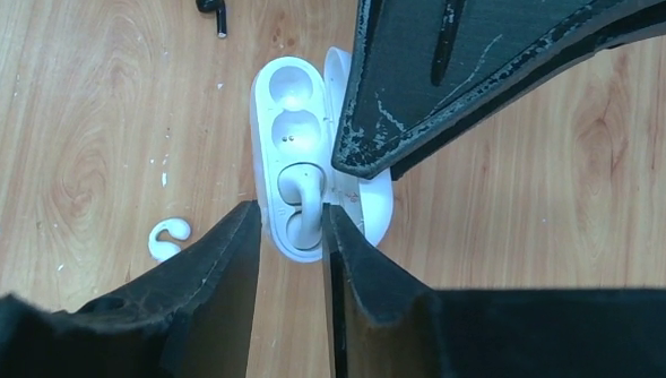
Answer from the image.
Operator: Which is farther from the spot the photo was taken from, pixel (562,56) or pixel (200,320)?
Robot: That would be pixel (562,56).
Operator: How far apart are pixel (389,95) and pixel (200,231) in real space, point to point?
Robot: Just about 21.4 cm.
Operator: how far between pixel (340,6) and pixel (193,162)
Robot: 15.2 cm
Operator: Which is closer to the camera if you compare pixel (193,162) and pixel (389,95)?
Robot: Going with pixel (389,95).
